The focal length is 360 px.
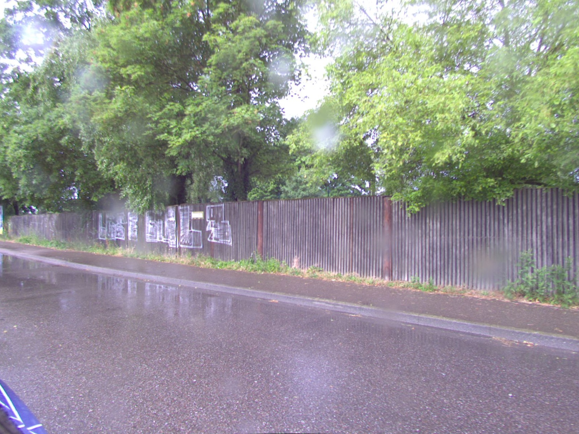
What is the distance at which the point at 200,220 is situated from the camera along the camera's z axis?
41.3 ft

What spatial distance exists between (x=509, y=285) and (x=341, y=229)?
12.8 ft

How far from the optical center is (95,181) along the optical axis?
17.7m

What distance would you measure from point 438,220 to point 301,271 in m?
3.65

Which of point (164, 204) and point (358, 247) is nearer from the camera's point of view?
point (358, 247)

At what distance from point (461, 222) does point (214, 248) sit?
7675mm

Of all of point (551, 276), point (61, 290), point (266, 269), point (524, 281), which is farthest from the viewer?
point (61, 290)

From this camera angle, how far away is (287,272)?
9.84 metres

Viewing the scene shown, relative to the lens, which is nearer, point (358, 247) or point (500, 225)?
point (500, 225)

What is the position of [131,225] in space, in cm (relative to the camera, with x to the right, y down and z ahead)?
(-686, 37, 1575)

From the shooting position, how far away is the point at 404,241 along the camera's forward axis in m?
8.39

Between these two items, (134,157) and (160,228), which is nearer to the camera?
(134,157)

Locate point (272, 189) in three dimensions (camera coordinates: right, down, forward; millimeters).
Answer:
(-2112, -3345, 45543)

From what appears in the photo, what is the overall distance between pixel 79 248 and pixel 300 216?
521 inches

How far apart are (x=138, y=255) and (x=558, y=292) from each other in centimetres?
1359

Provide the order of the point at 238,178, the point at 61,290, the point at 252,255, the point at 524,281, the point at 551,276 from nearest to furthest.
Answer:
the point at 551,276 < the point at 524,281 < the point at 252,255 < the point at 238,178 < the point at 61,290

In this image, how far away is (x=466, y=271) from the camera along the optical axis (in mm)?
7537

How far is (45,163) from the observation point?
15642mm

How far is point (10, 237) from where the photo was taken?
89.0ft

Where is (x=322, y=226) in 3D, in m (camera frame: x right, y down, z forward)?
(0.90, 0.25, 9.67)

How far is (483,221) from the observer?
292 inches

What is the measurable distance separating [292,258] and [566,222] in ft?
20.4

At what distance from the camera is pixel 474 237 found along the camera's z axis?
749 centimetres
